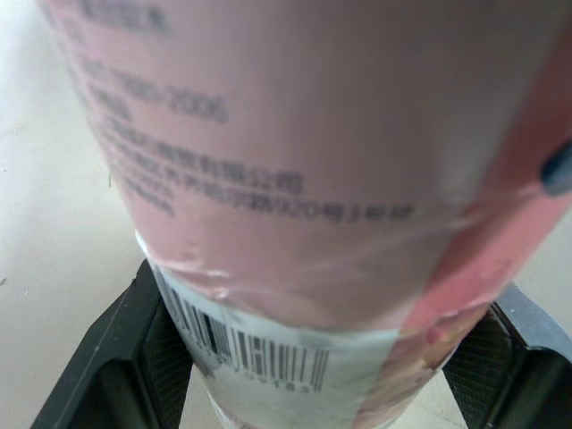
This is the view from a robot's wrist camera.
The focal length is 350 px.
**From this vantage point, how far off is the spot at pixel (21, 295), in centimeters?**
About 10.9 cm.

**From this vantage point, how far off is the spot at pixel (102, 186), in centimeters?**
About 12.3 cm.

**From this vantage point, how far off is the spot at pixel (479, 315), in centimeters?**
About 6.1 cm.

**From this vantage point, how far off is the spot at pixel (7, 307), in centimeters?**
About 10.8 cm.

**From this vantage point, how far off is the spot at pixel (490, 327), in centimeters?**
About 6.5 cm.

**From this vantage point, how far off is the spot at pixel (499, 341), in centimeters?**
About 6.2 cm.

